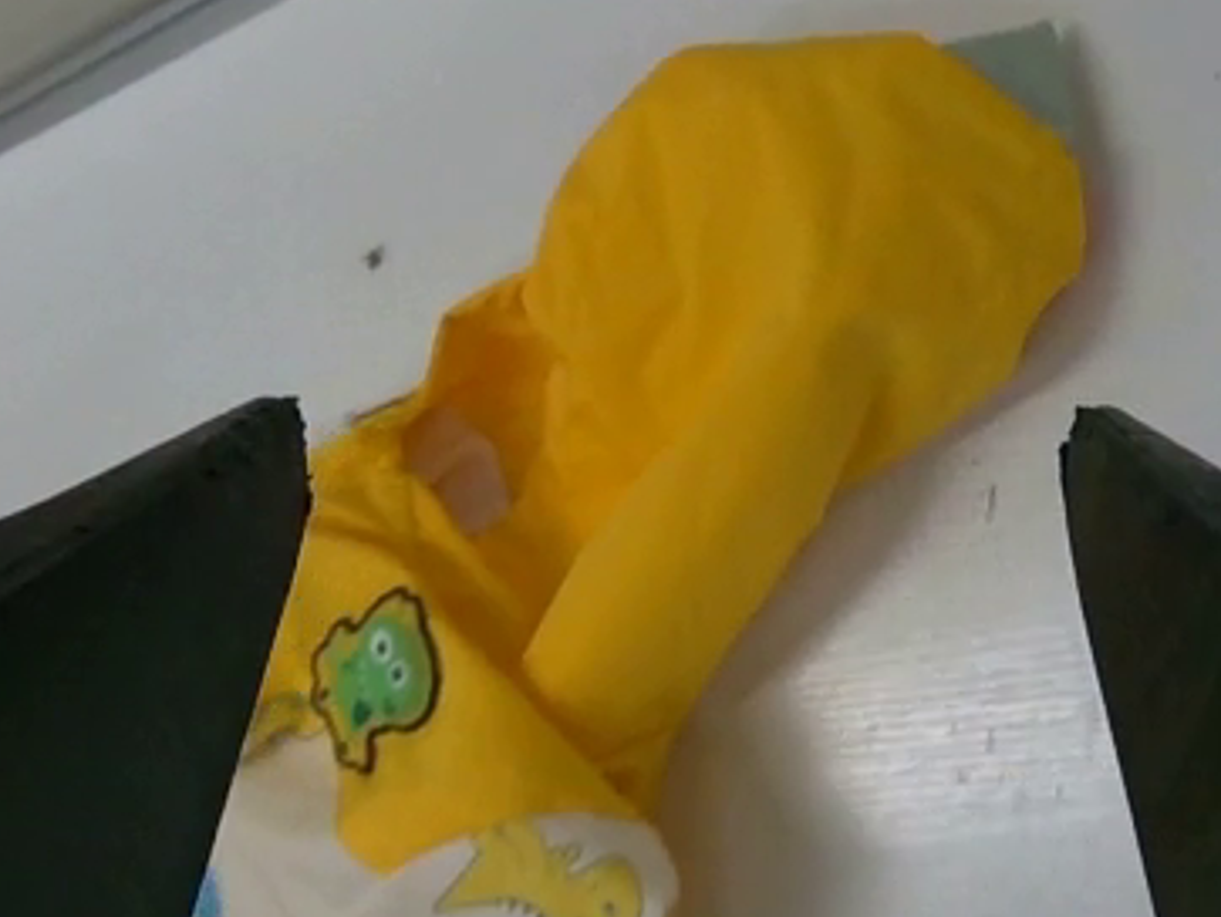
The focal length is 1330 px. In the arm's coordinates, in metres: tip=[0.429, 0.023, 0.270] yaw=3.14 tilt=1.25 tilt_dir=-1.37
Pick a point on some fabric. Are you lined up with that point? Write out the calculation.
Fabric: pixel (811, 241)
Going straight down, the gripper lands at: (1195, 588)
Gap right in the picture ≈ -0.074 m
Gap up in the picture ≈ 0.089 m
Picture right, in the arm's axes = (cos(yaw), sin(yaw)) = (cos(3.14), sin(3.14)) = (-1.000, 0.002)
Picture up, in the arm's axes = (-sin(yaw), cos(yaw)) = (-0.002, -1.000)
Move = gap right · picture right + gap up · picture up = -0.074 · (-1.000, 0.002) + 0.089 · (-0.002, -1.000) = (0.074, -0.089) m
Goal = tip + move = (0.429, 0.023) + (0.074, -0.089) = (0.503, -0.066) m
Length of the move = √(0.074² + (-0.089)²) = 0.116 m
Lined up (within 0.02 m)? 0.116 ≥ 0.02, so no
